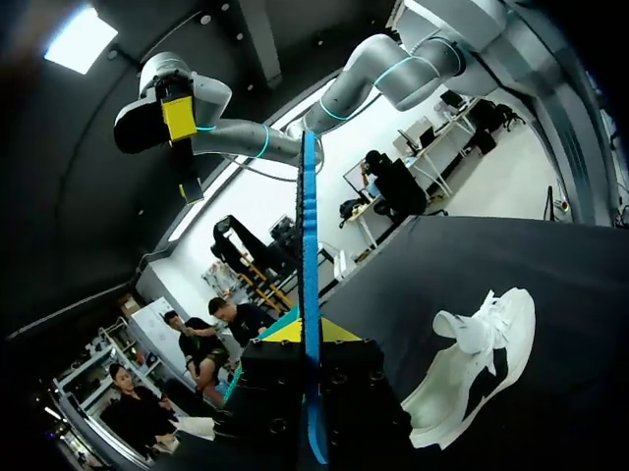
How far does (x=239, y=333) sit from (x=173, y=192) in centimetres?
259.9

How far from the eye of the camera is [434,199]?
2918 mm

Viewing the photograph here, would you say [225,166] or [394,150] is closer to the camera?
[225,166]

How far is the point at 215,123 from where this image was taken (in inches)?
14.01

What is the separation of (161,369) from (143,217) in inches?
102.08

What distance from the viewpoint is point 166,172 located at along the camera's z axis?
2.626 m

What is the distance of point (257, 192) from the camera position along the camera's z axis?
3.251m

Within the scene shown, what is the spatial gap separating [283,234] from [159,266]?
2412 mm

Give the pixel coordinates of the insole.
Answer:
[309, 245]

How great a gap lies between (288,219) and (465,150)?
3766mm

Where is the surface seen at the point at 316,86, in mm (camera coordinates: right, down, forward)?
(65, -2430, 2625)

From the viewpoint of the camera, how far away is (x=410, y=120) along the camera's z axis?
3042mm

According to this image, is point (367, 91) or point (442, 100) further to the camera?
point (442, 100)

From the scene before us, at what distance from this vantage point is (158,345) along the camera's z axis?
1.966 metres

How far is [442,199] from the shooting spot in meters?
2.664

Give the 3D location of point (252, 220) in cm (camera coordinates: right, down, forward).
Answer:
(-99.5, -33.2, 329.6)

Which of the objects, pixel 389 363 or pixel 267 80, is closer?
pixel 389 363

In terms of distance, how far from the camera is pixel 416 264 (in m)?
0.633
